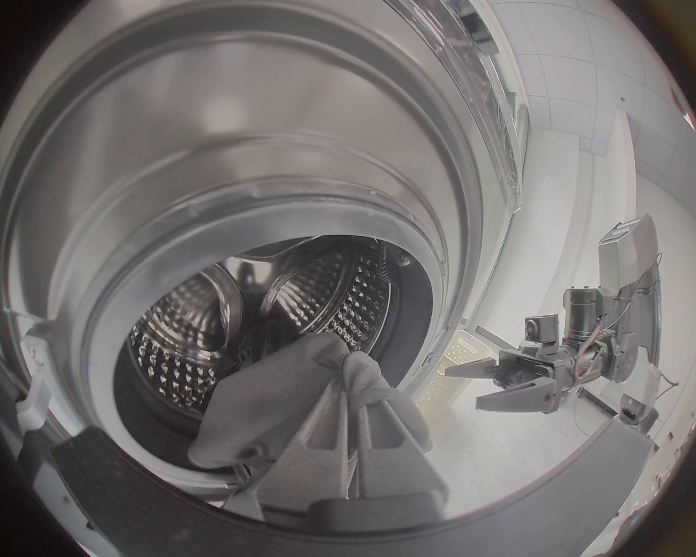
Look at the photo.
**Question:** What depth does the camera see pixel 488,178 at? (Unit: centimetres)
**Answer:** about 14 centimetres

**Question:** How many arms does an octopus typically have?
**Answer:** Eight arms

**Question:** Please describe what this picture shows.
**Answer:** A wide-angle view shows a robotic gripper holding a piece of grey cloth at the opening of a front-loading machine with a perforated metal interior, while a second robotic arm is visible on the right.

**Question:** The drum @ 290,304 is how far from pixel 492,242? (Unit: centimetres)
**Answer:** about 38 centimetres

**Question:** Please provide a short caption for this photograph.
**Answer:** Robotic gripper handling cloth at a washing machine

